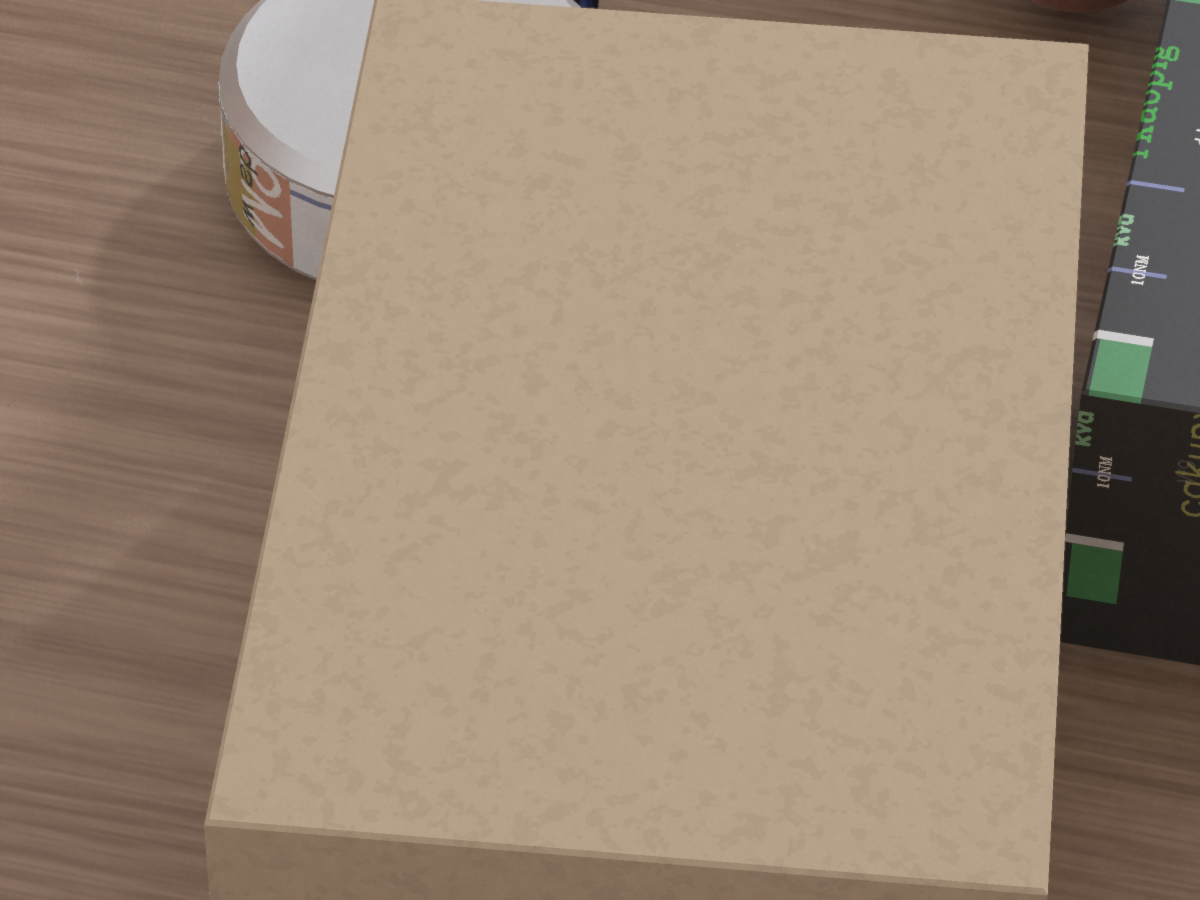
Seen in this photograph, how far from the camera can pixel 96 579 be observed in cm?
100.9

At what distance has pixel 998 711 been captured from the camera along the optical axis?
856 millimetres

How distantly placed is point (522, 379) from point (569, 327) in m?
0.02

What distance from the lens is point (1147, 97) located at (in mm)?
1008

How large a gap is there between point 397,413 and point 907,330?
9.7cm

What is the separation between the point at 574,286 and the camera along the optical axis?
3.052ft

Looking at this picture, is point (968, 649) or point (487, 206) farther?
point (487, 206)

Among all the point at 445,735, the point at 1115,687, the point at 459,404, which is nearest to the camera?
the point at 445,735

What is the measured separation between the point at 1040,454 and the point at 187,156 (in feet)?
0.89

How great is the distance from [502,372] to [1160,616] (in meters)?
0.16

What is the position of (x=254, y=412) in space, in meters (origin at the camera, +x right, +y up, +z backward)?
(-0.073, 0.008, -1.043)

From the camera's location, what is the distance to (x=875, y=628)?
869mm

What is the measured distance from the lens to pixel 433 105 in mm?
966

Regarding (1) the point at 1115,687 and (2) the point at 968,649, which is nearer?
(2) the point at 968,649

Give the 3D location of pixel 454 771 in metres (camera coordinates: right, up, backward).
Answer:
(-0.025, -0.055, -0.845)

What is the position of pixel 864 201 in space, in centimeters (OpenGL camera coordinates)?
(5.1, 4.8, -94.8)

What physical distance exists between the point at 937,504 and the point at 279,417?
0.20m

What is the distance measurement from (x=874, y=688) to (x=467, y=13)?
19.5 centimetres

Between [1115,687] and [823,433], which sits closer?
[823,433]

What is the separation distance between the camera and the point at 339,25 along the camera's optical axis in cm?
107.8

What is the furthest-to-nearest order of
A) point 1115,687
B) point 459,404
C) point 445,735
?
point 1115,687, point 459,404, point 445,735

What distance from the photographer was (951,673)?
2.828ft

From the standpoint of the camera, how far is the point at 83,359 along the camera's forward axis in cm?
105.4
